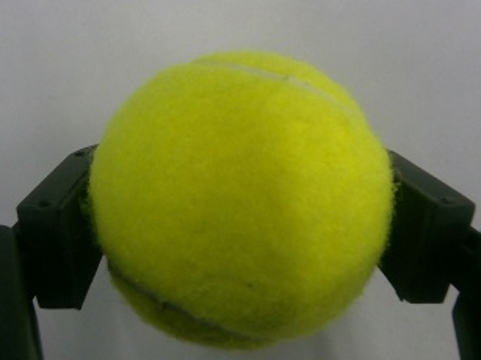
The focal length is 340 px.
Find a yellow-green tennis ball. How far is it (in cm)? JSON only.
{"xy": [240, 180], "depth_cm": 6.1}
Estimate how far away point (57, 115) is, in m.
0.122
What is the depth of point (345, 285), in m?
0.066
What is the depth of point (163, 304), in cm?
6.6
